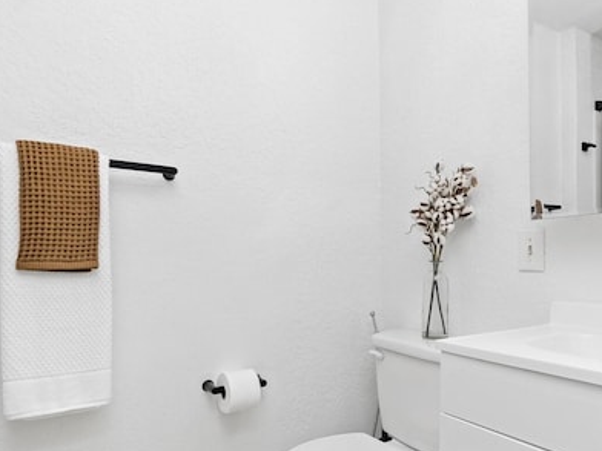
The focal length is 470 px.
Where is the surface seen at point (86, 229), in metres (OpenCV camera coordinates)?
(-0.58, 0.01, 1.33)

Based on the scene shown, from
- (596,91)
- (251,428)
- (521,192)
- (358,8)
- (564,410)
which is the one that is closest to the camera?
(564,410)

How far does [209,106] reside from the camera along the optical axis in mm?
1645

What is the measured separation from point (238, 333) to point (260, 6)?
119cm

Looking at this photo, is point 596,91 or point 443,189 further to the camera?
point 443,189

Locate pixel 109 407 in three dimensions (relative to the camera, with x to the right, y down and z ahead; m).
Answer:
(-0.57, 0.55, 1.42)

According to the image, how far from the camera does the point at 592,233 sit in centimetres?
120

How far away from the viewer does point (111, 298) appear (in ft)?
4.57

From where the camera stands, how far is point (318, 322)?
1.81 meters

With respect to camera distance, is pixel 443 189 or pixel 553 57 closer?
pixel 553 57

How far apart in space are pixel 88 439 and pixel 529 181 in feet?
4.97

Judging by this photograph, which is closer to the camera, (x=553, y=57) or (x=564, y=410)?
(x=564, y=410)

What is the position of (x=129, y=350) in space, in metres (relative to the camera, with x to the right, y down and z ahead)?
(-0.52, 0.39, 1.46)

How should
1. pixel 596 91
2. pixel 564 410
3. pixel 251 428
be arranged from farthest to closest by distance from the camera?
pixel 251 428, pixel 596 91, pixel 564 410

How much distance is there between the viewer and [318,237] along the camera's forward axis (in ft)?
6.02

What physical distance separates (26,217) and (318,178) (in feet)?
3.24

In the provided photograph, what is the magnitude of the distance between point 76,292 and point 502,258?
50.1 inches

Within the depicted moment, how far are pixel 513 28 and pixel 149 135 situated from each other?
120 centimetres

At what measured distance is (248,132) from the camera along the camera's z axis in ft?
5.61

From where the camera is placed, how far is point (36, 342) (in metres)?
1.26

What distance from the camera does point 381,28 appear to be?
2.01 metres

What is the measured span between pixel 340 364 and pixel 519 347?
0.98m

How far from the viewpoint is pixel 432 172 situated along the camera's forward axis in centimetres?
171
